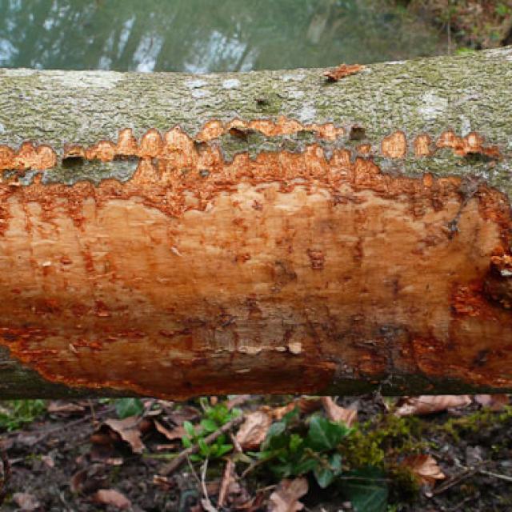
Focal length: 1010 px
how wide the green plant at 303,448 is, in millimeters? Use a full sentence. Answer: The width of the green plant at 303,448 is 98 mm.
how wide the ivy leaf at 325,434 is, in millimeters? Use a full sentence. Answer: The width of the ivy leaf at 325,434 is 47 mm.
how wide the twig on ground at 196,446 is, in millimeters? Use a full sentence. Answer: The width of the twig on ground at 196,446 is 8 mm.
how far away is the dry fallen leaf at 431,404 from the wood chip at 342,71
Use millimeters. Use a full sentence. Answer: The segment joining the wood chip at 342,71 and the dry fallen leaf at 431,404 has a length of 527 mm.
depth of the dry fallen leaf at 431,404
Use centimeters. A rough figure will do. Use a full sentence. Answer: The range from the camera to the dry fallen leaf at 431,404 is 124 cm.
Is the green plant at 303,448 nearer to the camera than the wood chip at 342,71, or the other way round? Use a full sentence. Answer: The nearer to the camera, of the wood chip at 342,71 and the green plant at 303,448, is the wood chip.
